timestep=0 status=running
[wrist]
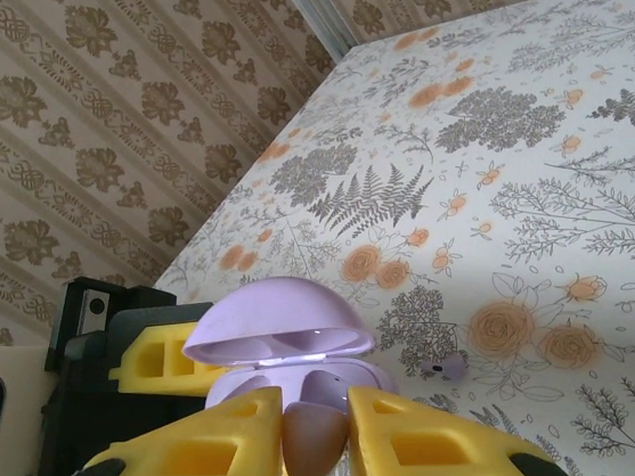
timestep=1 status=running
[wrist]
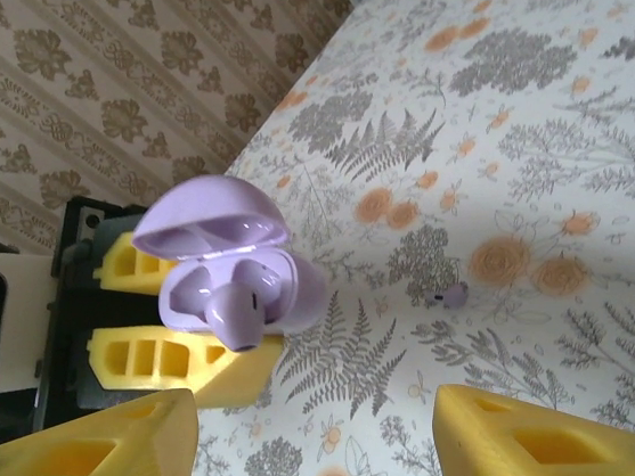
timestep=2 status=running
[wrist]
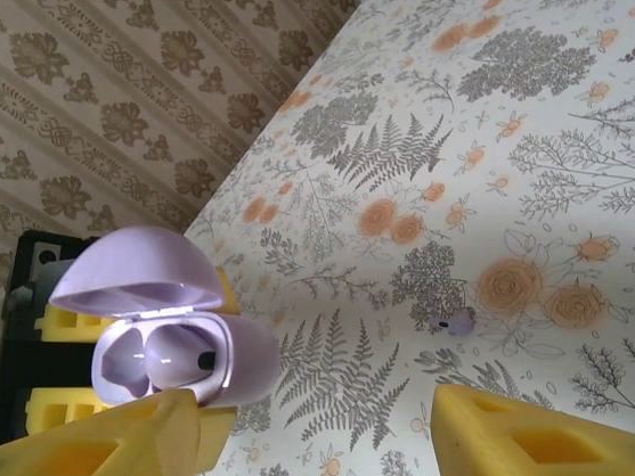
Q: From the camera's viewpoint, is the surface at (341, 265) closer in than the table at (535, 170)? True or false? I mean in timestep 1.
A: false
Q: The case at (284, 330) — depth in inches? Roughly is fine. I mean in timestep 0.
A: It's roughly 4 inches from the lens.
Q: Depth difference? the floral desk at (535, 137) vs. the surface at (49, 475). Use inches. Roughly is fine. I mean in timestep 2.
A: The gap is 11 inches.
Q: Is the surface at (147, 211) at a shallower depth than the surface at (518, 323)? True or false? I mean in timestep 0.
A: false
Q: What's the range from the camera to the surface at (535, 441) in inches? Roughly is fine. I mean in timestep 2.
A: 3 inches, roughly.
